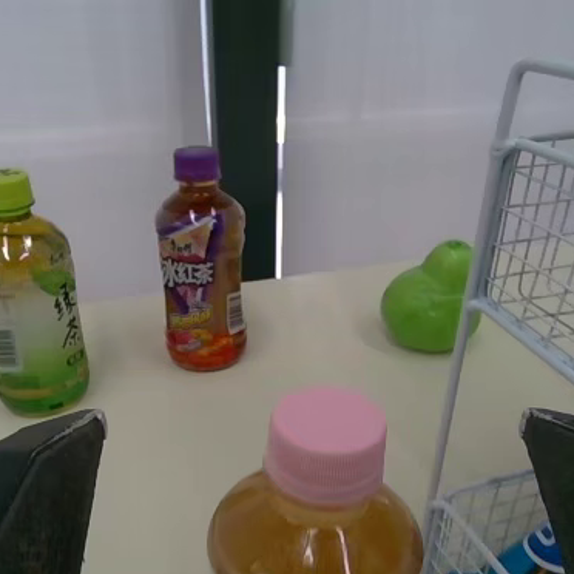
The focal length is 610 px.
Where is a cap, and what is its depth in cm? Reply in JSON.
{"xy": [326, 448], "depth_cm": 14.4}
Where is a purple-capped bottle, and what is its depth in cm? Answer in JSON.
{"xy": [198, 222], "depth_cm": 40.3}
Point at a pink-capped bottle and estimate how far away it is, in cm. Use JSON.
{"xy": [315, 546], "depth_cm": 15.5}
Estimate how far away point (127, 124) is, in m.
0.631
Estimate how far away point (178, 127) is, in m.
0.644
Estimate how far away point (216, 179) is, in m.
0.407
